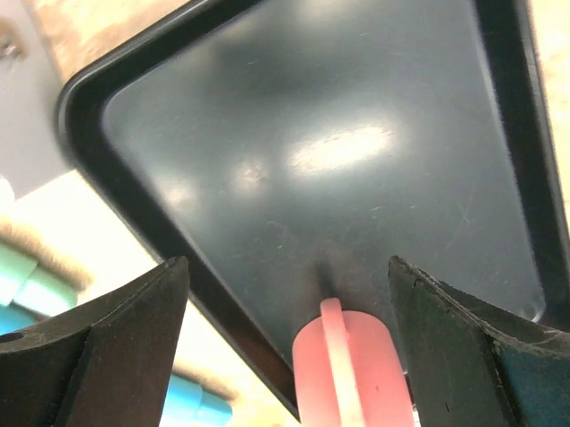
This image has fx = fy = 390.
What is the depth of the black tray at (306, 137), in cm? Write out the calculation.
Physical span ~ 24.7 cm
Edges: (130, 225), (551, 147)
Span in pixels = sqrt((551 - 130)**2 + (225 - 147)**2) = 428 px
Distance from the camera = focal length * physical span / span in pixels = 390 * 24.7 / 428 = 22.5 cm
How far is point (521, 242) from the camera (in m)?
0.28
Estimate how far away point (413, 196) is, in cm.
25.7
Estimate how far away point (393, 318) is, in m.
0.31
